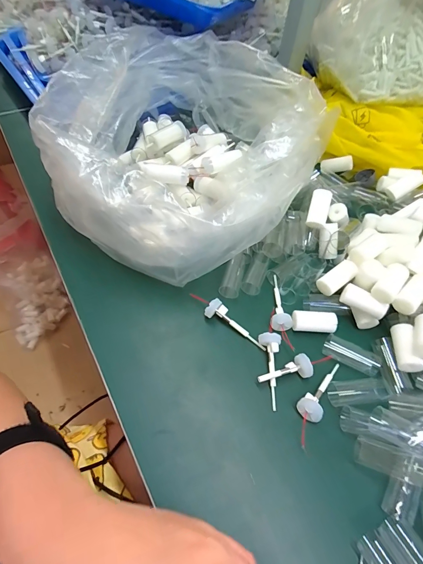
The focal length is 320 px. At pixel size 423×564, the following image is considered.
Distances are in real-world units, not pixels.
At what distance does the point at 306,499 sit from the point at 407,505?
2.88 inches

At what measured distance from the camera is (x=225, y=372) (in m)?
0.297

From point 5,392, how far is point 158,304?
0.163 m

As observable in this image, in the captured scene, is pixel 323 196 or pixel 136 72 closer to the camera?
pixel 323 196

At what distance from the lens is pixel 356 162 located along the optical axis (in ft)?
1.520

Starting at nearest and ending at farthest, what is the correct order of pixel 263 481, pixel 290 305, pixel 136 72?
pixel 263 481
pixel 290 305
pixel 136 72

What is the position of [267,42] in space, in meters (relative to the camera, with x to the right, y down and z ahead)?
(0.101, -0.434, 0.585)

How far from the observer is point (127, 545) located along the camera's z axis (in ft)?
0.480

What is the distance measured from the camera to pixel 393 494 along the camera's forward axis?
0.242m

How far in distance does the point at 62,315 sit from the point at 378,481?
3.565ft

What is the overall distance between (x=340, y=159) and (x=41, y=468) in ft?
1.575

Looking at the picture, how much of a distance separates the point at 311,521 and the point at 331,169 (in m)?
0.422

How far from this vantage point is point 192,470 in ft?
0.815

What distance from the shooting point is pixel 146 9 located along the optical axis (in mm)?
506

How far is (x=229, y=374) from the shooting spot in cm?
29.6

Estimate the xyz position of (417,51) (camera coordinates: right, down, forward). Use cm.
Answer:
(27.8, -31.2, 43.6)

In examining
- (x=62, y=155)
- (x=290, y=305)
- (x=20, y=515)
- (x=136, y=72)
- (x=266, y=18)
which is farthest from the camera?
(x=266, y=18)

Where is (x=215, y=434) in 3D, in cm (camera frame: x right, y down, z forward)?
(0.3, 12.6, 26.7)

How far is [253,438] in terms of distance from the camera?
0.876ft

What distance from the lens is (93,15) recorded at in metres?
0.496

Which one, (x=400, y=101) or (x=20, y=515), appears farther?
(x=400, y=101)

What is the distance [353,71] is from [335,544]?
20.55 inches

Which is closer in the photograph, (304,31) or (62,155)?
(62,155)
